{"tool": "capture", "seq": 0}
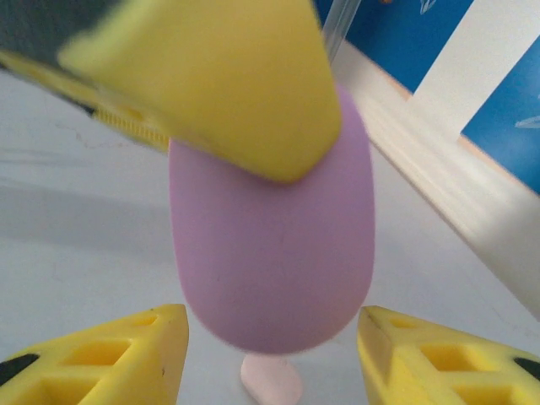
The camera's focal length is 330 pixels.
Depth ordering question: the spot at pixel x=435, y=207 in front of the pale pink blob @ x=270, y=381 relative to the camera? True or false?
false
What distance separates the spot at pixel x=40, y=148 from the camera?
43.5 centimetres
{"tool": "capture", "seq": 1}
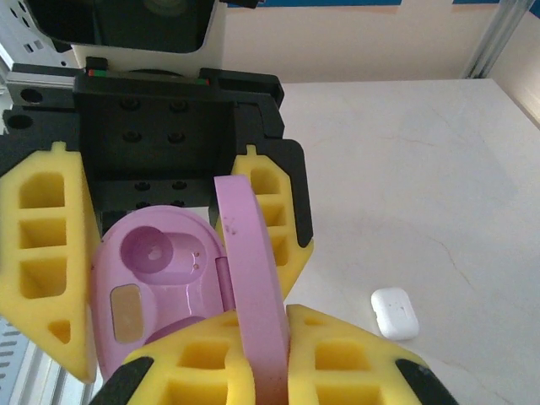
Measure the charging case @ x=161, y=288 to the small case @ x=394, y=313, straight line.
34.4 centimetres
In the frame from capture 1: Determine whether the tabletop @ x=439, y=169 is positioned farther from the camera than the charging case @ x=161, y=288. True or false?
true
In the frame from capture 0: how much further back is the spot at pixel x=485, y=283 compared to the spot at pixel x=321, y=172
44.4 centimetres
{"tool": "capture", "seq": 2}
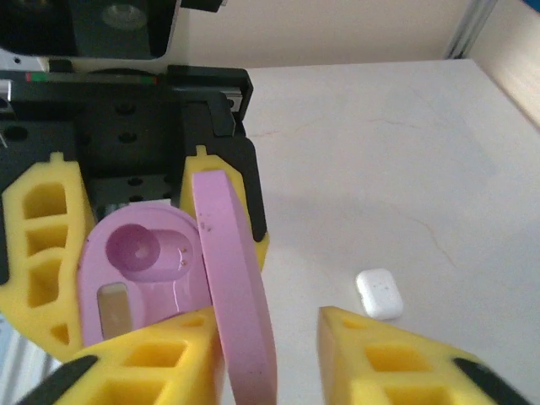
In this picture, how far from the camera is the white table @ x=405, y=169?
52.5 centimetres
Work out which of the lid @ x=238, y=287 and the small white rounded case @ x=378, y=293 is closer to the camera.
the lid
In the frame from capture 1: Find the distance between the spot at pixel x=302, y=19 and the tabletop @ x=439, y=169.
38.6 centimetres
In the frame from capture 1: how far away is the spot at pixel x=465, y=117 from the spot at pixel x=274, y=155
65.8 centimetres
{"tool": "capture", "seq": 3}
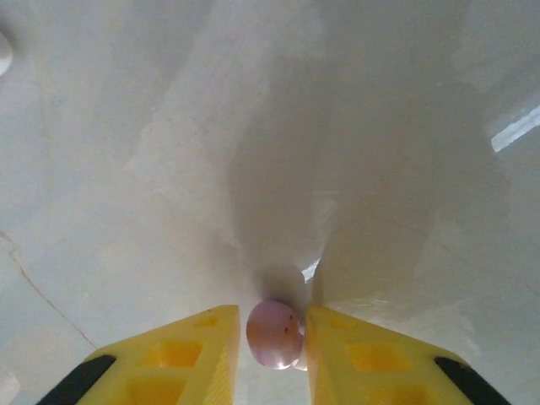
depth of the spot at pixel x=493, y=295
7.9 centimetres
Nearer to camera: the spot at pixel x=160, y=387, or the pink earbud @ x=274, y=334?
the spot at pixel x=160, y=387
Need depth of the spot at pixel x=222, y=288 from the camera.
10.4 centimetres
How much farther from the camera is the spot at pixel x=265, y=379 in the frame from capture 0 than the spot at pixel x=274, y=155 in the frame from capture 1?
19.5 centimetres
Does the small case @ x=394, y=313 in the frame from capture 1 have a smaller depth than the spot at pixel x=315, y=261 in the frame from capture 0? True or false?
false
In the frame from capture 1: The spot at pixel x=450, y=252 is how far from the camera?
45.0 centimetres
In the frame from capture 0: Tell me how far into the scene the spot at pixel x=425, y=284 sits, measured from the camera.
46.7 centimetres
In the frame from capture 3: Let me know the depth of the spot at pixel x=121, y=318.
13.1 centimetres
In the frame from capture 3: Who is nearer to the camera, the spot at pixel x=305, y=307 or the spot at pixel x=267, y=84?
the spot at pixel x=267, y=84
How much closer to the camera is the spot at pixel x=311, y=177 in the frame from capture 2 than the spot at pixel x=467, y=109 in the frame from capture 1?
14.7 centimetres
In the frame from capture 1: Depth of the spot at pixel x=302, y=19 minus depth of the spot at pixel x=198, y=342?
57.7 centimetres
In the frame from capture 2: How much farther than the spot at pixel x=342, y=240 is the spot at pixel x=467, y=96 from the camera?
20.2 centimetres
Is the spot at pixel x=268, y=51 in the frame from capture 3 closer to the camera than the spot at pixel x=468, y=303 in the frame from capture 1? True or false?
true
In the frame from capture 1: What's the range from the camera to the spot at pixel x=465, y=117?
63.6 centimetres
